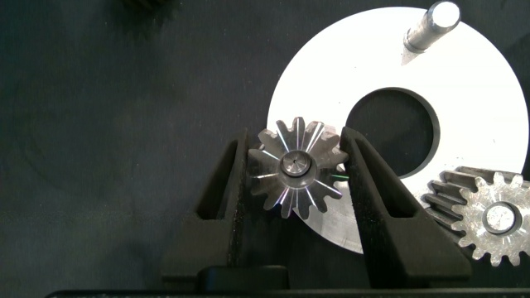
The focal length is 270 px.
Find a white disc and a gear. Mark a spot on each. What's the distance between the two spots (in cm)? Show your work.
White disc: at (354, 61), depth: about 14.5 cm
Gear: at (479, 203), depth: about 11.7 cm
Difference in the image plane: about 8.5 cm
Depth difference = 14.5 - 11.7 = 2.8 cm
Total distance = sqrt(difference in the image plane^2 + depth difference^2) = sqrt(8.5^2 + 2.8^2) = 8.9 cm
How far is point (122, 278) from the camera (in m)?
0.17
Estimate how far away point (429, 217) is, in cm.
7.5
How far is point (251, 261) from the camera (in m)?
0.16
